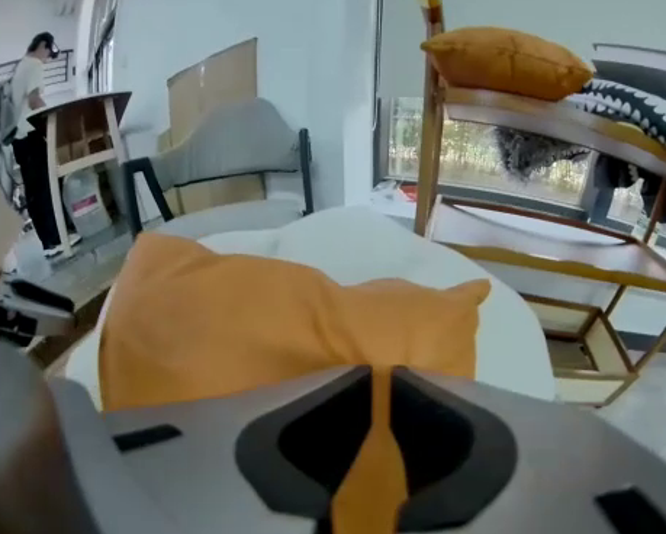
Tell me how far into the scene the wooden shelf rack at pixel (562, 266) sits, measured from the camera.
The wooden shelf rack at pixel (562, 266) sits about 0.219 m away.

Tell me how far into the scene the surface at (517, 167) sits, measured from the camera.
The surface at (517, 167) sits about 0.391 m away.

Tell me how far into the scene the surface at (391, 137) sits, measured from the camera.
The surface at (391, 137) sits about 0.774 m away.

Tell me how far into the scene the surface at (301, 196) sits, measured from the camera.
The surface at (301, 196) sits about 0.782 m away.

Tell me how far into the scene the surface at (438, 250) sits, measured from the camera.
The surface at (438, 250) sits about 0.277 m away.

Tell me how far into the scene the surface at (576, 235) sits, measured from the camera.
The surface at (576, 235) sits about 0.348 m away.

